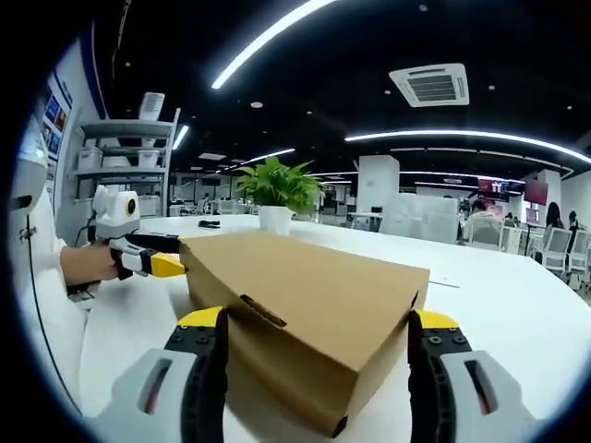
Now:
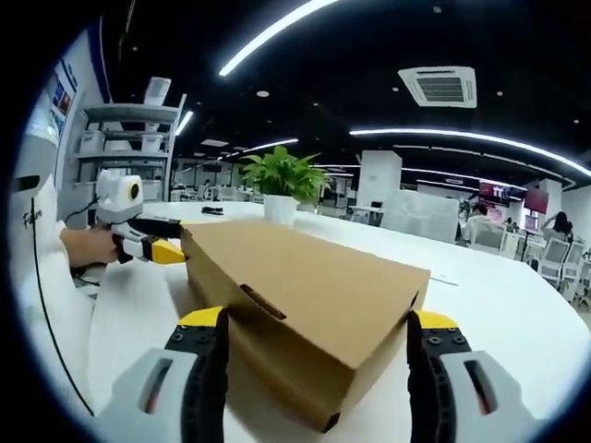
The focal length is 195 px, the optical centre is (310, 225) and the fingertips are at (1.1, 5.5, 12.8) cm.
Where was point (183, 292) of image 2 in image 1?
[185, 305]
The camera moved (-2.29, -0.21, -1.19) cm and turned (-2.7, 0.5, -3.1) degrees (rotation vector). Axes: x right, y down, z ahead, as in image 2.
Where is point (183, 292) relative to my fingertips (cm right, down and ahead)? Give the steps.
In image 1: (185, 305)
Lens distortion: too large to triangulate
Depth by eye ≈ 22.7 cm
Right of the camera ≈ -18.7 cm
Down from the camera ≈ 9.8 cm
From the fingertips = (right, down, depth) − fingertips = (-18.7, 9.8, 22.7) − (1.1, 5.5, 12.8) = (-19.8, 4.3, 9.9) cm
Between the fingers? no
